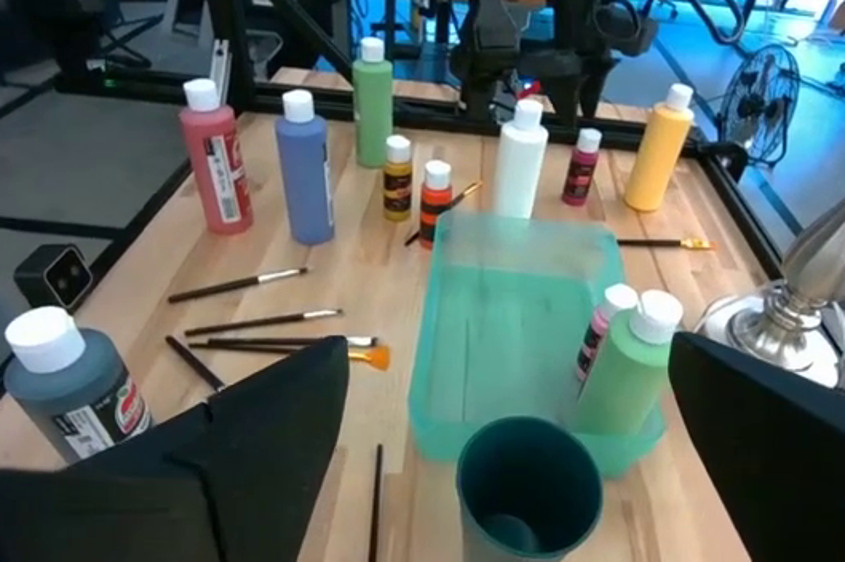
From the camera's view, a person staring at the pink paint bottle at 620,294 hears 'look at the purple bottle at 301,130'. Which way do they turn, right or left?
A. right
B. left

B

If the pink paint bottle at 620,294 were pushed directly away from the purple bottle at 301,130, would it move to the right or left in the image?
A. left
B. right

B

